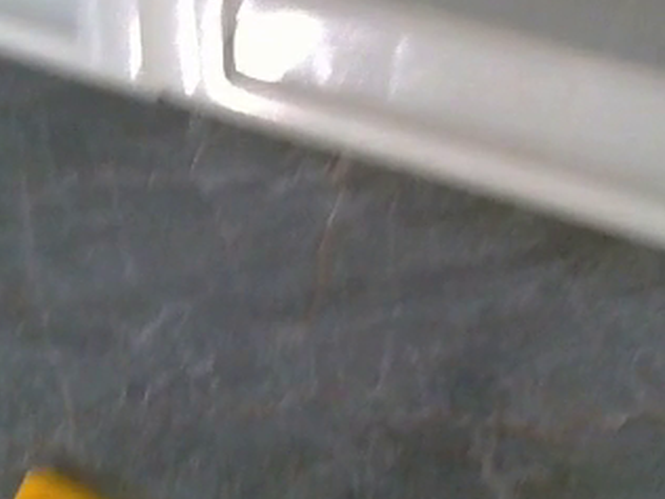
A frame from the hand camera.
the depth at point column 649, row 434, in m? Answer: 0.160 m.
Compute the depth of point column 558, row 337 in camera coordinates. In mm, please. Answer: 166 mm.
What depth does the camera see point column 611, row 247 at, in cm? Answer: 16.7 cm.
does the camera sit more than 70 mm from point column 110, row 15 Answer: Yes.
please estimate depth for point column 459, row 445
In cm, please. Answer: 16.5 cm.
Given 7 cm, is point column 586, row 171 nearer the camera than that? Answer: No.
